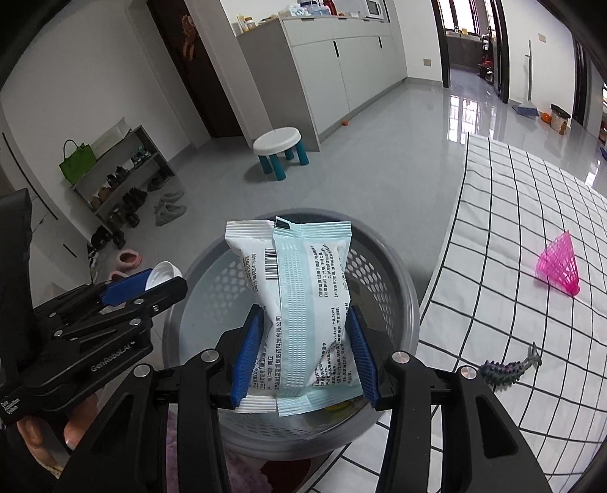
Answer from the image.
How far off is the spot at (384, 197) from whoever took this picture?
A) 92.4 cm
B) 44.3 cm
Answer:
A
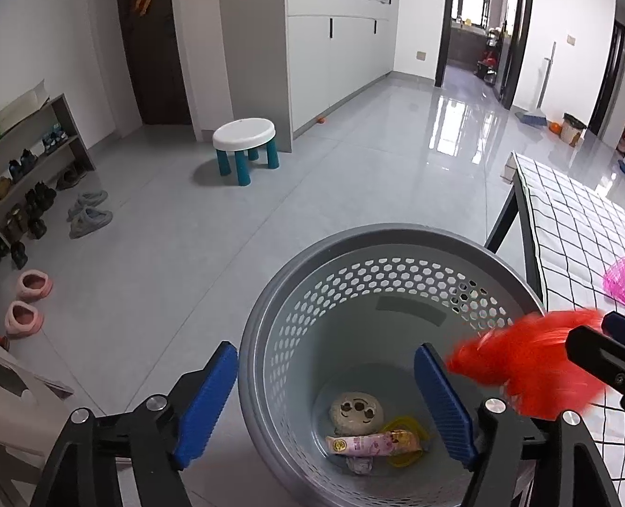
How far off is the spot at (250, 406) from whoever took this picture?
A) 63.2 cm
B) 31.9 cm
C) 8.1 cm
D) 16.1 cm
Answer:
D
